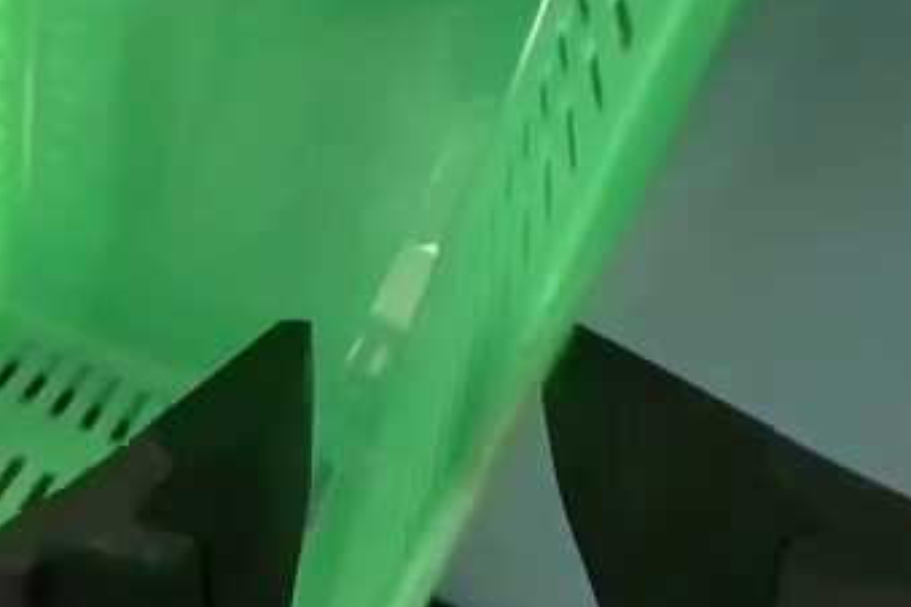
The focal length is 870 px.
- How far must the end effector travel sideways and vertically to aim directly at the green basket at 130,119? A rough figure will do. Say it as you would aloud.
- fifty-two millimetres left, fifteen millimetres up
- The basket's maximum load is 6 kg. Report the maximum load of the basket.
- The basket's maximum load is 6 kg.
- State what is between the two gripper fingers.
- The side of the slotted plastic basket
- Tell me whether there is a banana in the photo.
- No, there is no banana in the photo.
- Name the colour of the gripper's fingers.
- The gripper's fingers are black.
